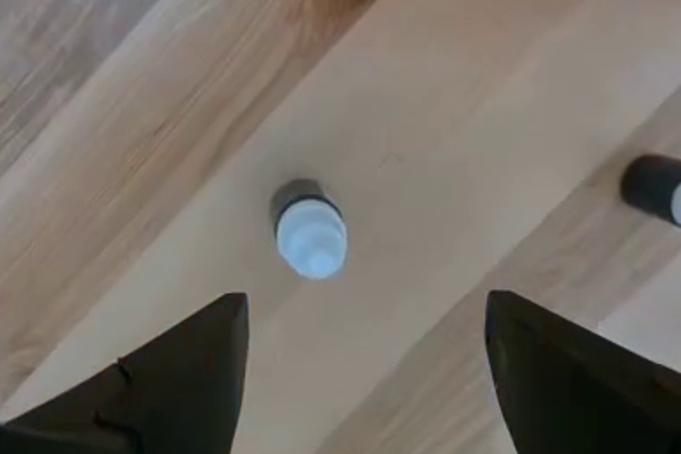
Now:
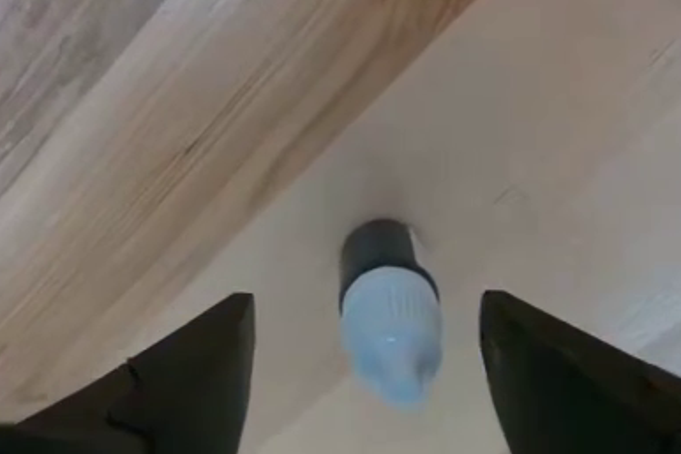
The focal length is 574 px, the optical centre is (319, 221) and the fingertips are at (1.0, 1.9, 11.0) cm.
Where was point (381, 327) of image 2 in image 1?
[304, 237]
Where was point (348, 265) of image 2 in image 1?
[277, 209]
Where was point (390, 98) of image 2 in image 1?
[303, 89]
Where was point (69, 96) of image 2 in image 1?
[63, 93]
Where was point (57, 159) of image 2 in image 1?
[52, 142]
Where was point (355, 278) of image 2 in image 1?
[284, 211]
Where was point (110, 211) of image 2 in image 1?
[96, 180]
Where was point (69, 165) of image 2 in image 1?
[62, 146]
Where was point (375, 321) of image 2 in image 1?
[300, 237]
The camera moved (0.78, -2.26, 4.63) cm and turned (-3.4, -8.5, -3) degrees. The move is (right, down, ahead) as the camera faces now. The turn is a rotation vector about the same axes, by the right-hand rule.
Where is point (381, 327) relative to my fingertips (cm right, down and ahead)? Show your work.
In image 1: (304, 237)
Lens distortion: small
With the camera's turn undone = (304, 237) rotated by (3.4, 8.5, 3) degrees = (390, 204)
Shift in y = 204 − 327 = -123 px
Pixels from centre = 204 − 221 = -17 px
Depth = (focal length × move down − pixels from centre × move ahead) ÷ shift = (574 × (-2.26) − (-17) × 4.63) ÷ (-123) = (-1297.24 − (-78.71)) ÷ (-123) = -1218.53 ÷ (-123) = 9.9 cm
Right of the camera = (x − centre x) × depth ÷ focal length = (381 − 319) × 9.9 ÷ 574 = 1.1 cm
Down from the camera = (y − centre y) × depth ÷ focal length = (327 − 221) × 9.9 ÷ 574 = 1.8 cm
Offset = (right, down, depth) − fingertips = (1.1, 1.8, 9.9) − (1.0, 1.9, 11.0) = (0.1, -0.1, -1.1) cm
Would closing now pinch that exact spot? yes
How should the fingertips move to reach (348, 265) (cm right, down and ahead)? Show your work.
In image 1: (277, 209)
Lens distortion: small
With the camera's turn undone = (277, 209) rotated by (3.4, 8.5, 3) degrees = (364, 175)
Shift in y = 175 − 265 = -90 px
Pixels from centre = 175 − 221 = -46 px
Depth = (focal length × move down − pixels from centre × move ahead) ÷ shift = (574 × (-2.26) − (-46) × 4.63) ÷ (-90) = (-1297.24 − (-212.98)) ÷ (-90) = -1084.26 ÷ (-90) = 12.0 cm
Right of the camera = (x − centre x) × depth ÷ focal length = (348 − 319) × 12.0 ÷ 574 = 0.6 cm
Down from the camera = (y − centre y) × depth ÷ focal length = (265 − 221) × 12.0 ÷ 574 = 0.9 cm
Offset = (right, down, depth) − fingertips = (0.6, 0.9, 12.0) − (1.0, 1.9, 11.0) = (-0.4, -1.0, 1.0) cm
Would closing now pinch that exact spot? maybe
